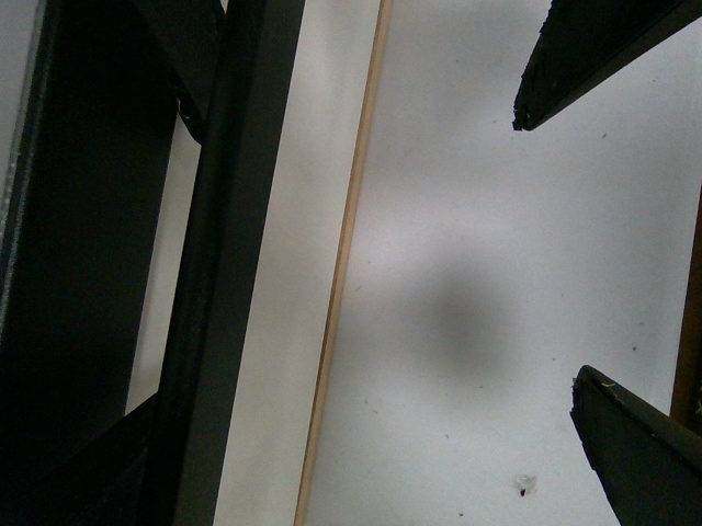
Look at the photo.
- Let me check the distance from the spot at [196, 380] to the spot at [257, 187]. Use cm. Roughly is fine. Say it as you would aloud.
- Three centimetres
- Let me check the distance from the spot at [245, 182] to the spot at [510, 237]. Use cm. Roughly is fine. Say it as you would aloud.
- Seventeen centimetres
- Let me check the distance from the spot at [587, 262] to the spot at [202, 473]. Use cm. Roughly is fine. Say it as you would aloud.
- Nineteen centimetres
- What's the depth to the spot at [196, 380], in cm? Roughly is fine. Say it as you would aloud.
- Six centimetres
- In this picture, how far from the camera is the spot at [510, 237], in cm? Roughly is fine. Say it as you would aloud.
- Twenty-one centimetres
